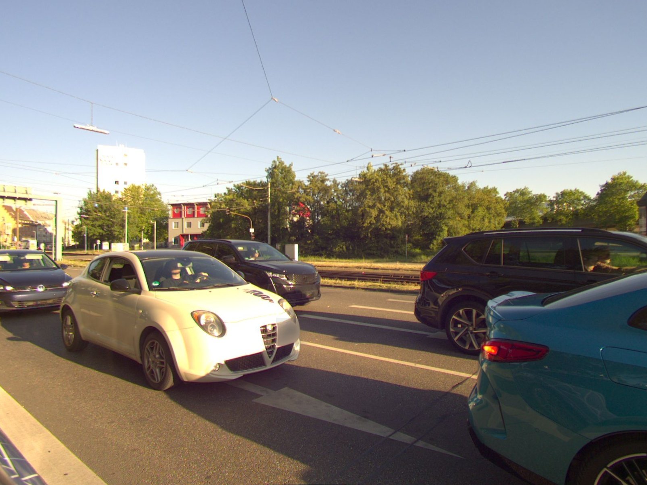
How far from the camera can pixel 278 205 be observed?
62.3m

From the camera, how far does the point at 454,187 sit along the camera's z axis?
1970 inches

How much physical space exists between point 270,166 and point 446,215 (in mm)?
28810

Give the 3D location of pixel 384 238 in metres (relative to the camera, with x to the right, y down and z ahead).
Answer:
(7.91, -0.53, 52.52)

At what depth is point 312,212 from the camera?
5683cm

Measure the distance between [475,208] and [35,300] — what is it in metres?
59.1

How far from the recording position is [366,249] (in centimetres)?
4858

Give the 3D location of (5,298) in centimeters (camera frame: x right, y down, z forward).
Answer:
(-651, 111, 816)

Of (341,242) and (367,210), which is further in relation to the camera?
(341,242)

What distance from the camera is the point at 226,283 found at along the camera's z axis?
5.03m

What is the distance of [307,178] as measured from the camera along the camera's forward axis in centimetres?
5719

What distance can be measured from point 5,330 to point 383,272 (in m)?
19.8

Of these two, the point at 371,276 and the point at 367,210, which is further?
the point at 367,210

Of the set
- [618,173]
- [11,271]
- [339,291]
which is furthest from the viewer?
[618,173]

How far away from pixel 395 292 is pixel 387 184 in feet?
114

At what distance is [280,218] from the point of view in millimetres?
62465

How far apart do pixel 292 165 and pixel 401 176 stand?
1921 cm

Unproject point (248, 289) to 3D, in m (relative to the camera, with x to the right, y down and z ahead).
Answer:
(-0.91, 0.56, 4.89)

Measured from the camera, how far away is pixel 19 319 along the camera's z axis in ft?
27.9

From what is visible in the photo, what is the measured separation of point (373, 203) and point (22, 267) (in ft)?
142

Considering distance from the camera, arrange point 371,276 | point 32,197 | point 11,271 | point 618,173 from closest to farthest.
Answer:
point 11,271 → point 371,276 → point 32,197 → point 618,173

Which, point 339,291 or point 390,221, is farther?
point 390,221

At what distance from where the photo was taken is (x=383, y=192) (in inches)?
1836
